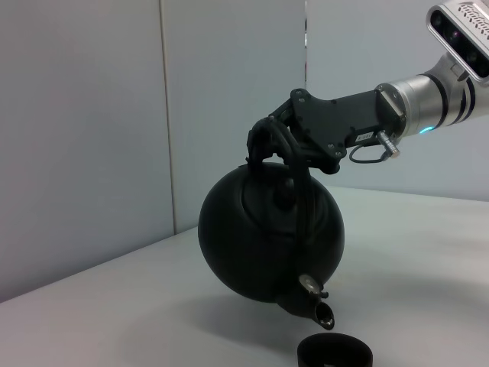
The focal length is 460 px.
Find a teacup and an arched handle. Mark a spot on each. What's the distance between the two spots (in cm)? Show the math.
Teacup: at (334, 354), depth ≈ 34.3 cm
Arched handle: at (259, 141), depth ≈ 37.7 cm
Offset across the image ≈ 16.8 cm
Depth offset = 37.7 − 34.3 = 3.4 cm
Straight-line distance = √(offset across the image² + depth offset²) = √(16.8² + 3.4²) = 17.1 cm
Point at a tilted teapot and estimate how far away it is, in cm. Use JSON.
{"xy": [267, 237], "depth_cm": 35.5}
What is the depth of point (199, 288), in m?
0.507
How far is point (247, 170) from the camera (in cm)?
39.3
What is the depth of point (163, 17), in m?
0.631
